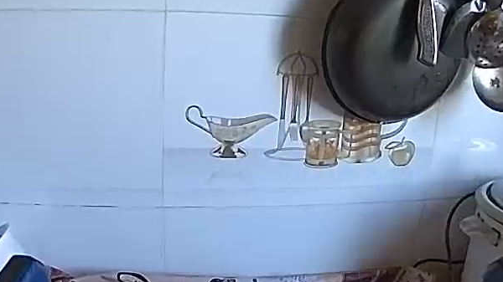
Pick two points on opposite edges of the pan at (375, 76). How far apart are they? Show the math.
Actual span ≈ 15.0 cm
Edges: (325, 79), (418, 29)
Span in pixels = √((418 − 325)² + (79 − 29)²) = 106 px
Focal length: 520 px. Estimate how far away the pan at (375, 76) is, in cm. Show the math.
Depth = focal length × actual span ÷ span in pixels = 520 × 15.0 ÷ 106 = 73.6 cm
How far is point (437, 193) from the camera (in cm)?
86.3
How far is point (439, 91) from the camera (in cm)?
75.7
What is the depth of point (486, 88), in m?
0.762
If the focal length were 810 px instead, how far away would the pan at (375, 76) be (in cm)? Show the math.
Depth = focal length × actual span ÷ span in pixels = 810 × 15.0 ÷ 106 = 114.6 cm
